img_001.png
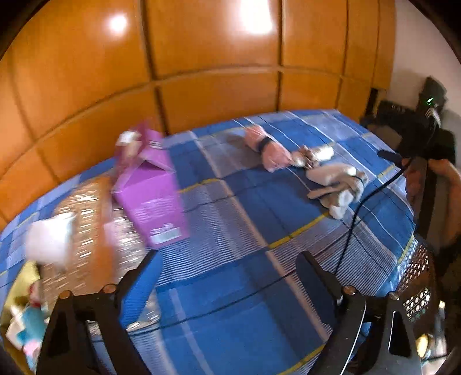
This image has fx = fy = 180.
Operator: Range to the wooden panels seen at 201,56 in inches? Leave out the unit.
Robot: 14.3
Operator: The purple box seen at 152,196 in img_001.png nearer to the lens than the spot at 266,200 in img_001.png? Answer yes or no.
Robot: yes
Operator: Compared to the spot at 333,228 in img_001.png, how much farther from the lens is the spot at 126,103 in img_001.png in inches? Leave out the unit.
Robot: 4.4
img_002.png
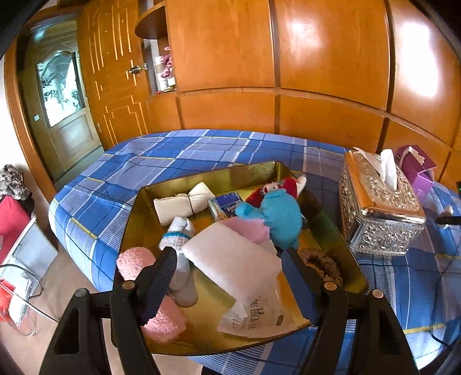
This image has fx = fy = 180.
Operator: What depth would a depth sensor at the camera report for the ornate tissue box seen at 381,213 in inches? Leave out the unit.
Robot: 5.9
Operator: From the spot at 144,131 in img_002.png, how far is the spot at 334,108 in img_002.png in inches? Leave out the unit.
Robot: 50.3
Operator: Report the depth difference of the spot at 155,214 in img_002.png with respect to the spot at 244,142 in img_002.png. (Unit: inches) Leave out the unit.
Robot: -8.5
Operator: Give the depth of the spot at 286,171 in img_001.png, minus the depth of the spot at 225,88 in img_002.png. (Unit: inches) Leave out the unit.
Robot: -8.0
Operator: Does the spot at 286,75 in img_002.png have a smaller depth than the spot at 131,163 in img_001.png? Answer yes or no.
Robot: no
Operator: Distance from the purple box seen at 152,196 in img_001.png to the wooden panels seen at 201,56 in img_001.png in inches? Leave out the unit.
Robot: 15.7
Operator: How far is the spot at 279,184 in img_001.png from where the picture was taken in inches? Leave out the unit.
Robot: 12.6
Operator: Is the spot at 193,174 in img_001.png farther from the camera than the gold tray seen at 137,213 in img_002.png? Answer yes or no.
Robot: yes
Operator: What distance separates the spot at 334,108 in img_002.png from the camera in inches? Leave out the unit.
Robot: 17.8
